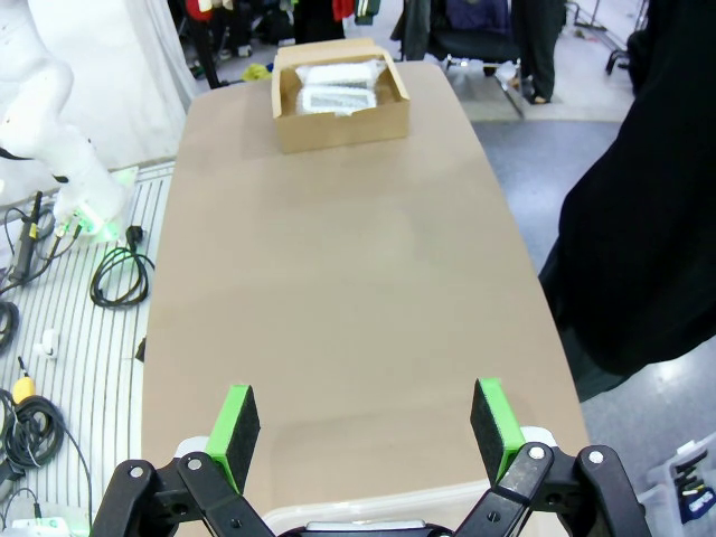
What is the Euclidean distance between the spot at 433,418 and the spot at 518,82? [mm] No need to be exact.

roughly 2491 millimetres

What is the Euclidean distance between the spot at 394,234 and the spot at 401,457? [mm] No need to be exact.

roughly 330 millimetres

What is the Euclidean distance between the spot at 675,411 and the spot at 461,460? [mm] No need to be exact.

roughly 1498 millimetres

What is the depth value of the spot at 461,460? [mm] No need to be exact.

roughly 453 millimetres

